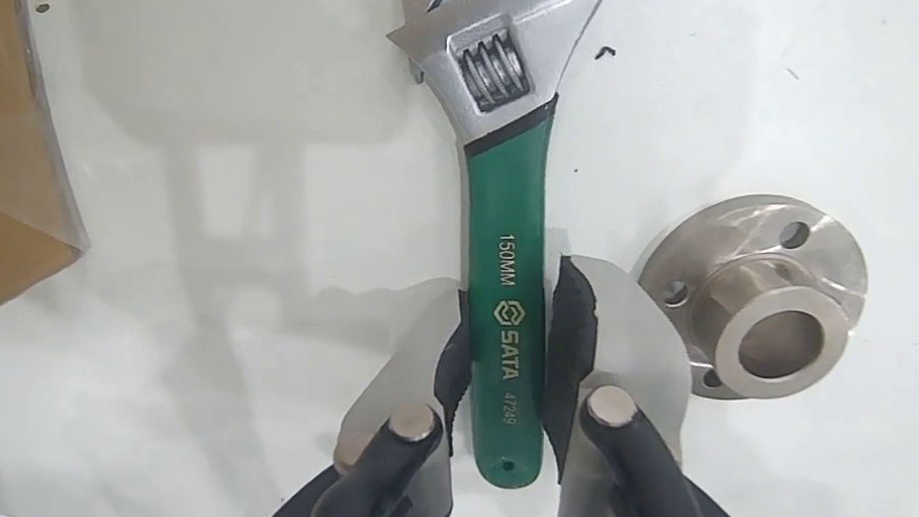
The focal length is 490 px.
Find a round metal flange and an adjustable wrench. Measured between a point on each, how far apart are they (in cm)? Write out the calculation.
Round metal flange: pixel (758, 289), depth ≈ 10.3 cm
Adjustable wrench: pixel (501, 188), depth ≈ 10.8 cm
Offset across the image ≈ 6.0 cm
Depth offset = 10.8 - 10.3 = 0.5 cm
Total distance = sqrt(offset across the image^2 + depth offset^2) = sqrt(6.0^2 + 0.5^2) = 6.0 cm
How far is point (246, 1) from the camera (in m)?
0.100
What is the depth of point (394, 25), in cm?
10.0
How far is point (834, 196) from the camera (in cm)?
11.2
